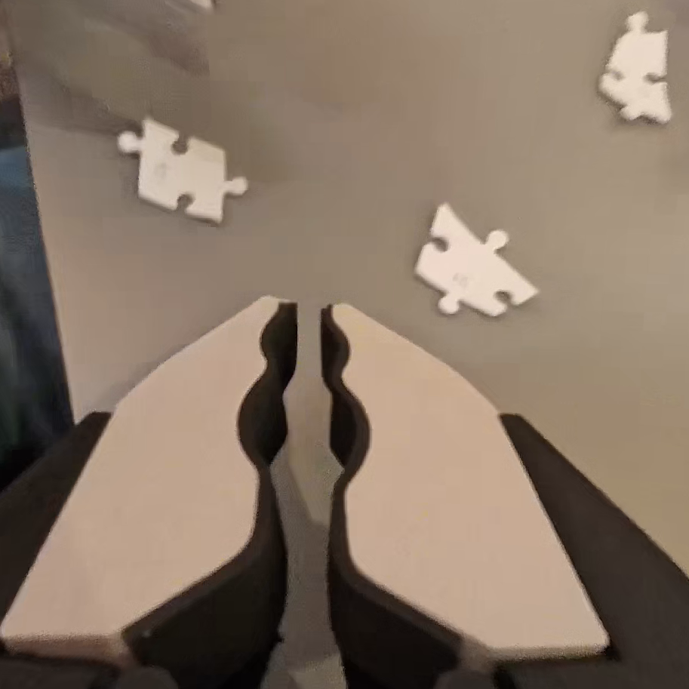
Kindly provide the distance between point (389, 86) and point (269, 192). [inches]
roughly 2.4 inches
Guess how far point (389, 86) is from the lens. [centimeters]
roughly 21.7 centimeters
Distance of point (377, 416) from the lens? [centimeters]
roughly 9.4 centimeters
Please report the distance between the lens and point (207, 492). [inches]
roughly 3.1 inches
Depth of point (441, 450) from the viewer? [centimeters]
roughly 8.8 centimeters
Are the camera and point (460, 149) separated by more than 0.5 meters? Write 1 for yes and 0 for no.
0
